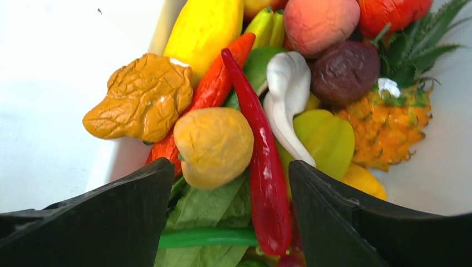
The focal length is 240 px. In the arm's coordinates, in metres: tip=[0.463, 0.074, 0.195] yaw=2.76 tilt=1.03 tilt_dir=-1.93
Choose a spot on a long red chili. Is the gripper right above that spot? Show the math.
Long red chili: at (261, 167)
Spot straight below the gripper: (230, 162)
Error right in the image ~ 0.024 m
Error up in the image ~ -0.002 m
Image right, in the arm's axes = (cos(yaw), sin(yaw)) = (cos(2.76), sin(2.76)) = (-0.928, 0.372)
Image up, in the arm's axes = (-sin(yaw), cos(yaw)) = (-0.372, -0.928)
Move = error right * image right + error up * image up = 0.024 * (-0.928, 0.372) + (-0.002) * (-0.372, -0.928) = (-0.022, 0.011) m
Goal = tip + move = (0.463, 0.074) + (-0.022, 0.011) = (0.441, 0.085) m
Distance to move = sqrt((-0.022)**2 + 0.011**2) = 0.025 m
Lined up (within 0.02 m)? 0.025 >= 0.02, so no
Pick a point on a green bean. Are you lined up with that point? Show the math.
Green bean: at (206, 236)
Spot straight below the gripper: (230, 162)
Error right in the image ~ -0.021 m
Error up in the image ~ -0.059 m
Image right, in the arm's axes = (cos(yaw), sin(yaw)) = (cos(2.76), sin(2.76)) = (-0.928, 0.372)
Image up, in the arm's axes = (-sin(yaw), cos(yaw)) = (-0.372, -0.928)
Move = error right * image right + error up * image up = -0.021 * (-0.928, 0.372) + (-0.059) * (-0.372, -0.928) = (0.041, 0.047) m
Goal = tip + move = (0.463, 0.074) + (0.041, 0.047) = (0.504, 0.121) m
Distance to move = sqrt(0.041**2 + 0.047**2) = 0.062 m
Lined up (within 0.02 m)? 0.062 >= 0.02, so no
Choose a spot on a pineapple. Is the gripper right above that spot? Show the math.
Pineapple: at (387, 125)
Spot straight below the gripper: (230, 162)
Error right in the image ~ 0.144 m
Error up in the image ~ 0.037 m
Image right, in the arm's axes = (cos(yaw), sin(yaw)) = (cos(2.76), sin(2.76)) = (-0.928, 0.372)
Image up, in the arm's axes = (-sin(yaw), cos(yaw)) = (-0.372, -0.928)
Move = error right * image right + error up * image up = 0.144 * (-0.928, 0.372) + 0.037 * (-0.372, -0.928) = (-0.147, 0.019) m
Goal = tip + move = (0.463, 0.074) + (-0.147, 0.019) = (0.316, 0.093) m
Distance to move = sqrt((-0.147)**2 + 0.019**2) = 0.148 m
Lined up (within 0.02 m)? 0.148 >= 0.02, so no
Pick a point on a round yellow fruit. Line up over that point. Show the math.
Round yellow fruit: at (214, 144)
Spot straight below the gripper: (230, 162)
Error right in the image ~ -0.010 m
Error up in the image ~ 0.011 m
Image right, in the arm's axes = (cos(yaw), sin(yaw)) = (cos(2.76), sin(2.76)) = (-0.928, 0.372)
Image up, in the arm's axes = (-sin(yaw), cos(yaw)) = (-0.372, -0.928)
Move = error right * image right + error up * image up = -0.010 * (-0.928, 0.372) + 0.011 * (-0.372, -0.928) = (0.005, -0.014) m
Goal = tip + move = (0.463, 0.074) + (0.005, -0.014) = (0.468, 0.060) m
Distance to move = sqrt(0.005**2 + (-0.014)**2) = 0.015 m
Lined up before moving (within 0.02 m)? 0.015 < 0.02, so yes
